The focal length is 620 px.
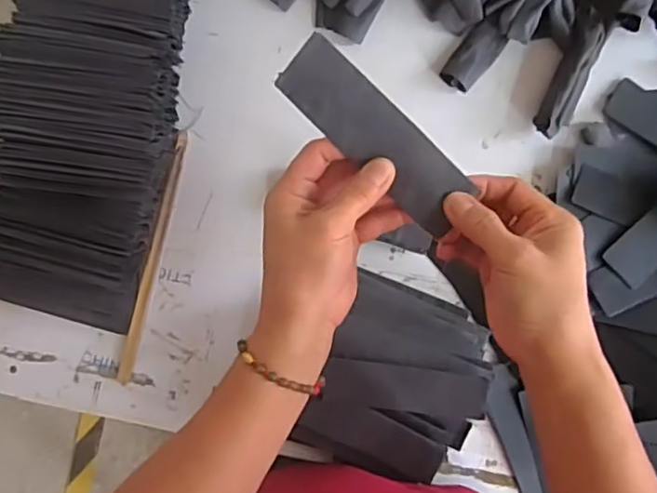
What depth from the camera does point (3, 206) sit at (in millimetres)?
625

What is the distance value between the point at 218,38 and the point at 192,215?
19.5 cm

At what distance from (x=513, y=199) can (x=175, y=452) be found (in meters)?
0.270

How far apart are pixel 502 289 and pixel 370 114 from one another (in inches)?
5.49

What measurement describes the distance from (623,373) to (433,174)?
0.351 m

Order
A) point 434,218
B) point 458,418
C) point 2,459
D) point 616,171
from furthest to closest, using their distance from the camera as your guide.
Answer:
point 2,459 > point 616,171 > point 458,418 > point 434,218

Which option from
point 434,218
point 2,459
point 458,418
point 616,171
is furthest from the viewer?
point 2,459

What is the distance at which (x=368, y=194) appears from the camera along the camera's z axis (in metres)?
0.396

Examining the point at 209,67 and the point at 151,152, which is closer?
the point at 151,152

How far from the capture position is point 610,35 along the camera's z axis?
2.102ft

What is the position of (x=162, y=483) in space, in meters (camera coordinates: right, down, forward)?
(-0.101, 0.144, 0.379)

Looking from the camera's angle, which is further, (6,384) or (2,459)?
(2,459)

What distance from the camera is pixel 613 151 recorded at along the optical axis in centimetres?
64.8

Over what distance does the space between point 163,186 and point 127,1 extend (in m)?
0.184

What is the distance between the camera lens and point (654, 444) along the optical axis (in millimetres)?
613

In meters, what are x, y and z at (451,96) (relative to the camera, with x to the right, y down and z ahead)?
(0.132, -0.161, 0.667)

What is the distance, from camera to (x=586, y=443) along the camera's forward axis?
1.205 ft

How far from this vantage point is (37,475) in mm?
1483

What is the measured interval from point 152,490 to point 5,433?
1.305 m

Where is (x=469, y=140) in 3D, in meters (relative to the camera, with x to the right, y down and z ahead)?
(0.151, -0.113, 0.666)

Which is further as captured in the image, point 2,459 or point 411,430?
point 2,459

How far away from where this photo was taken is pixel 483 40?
0.650 metres

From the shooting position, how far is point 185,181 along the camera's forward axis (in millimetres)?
671
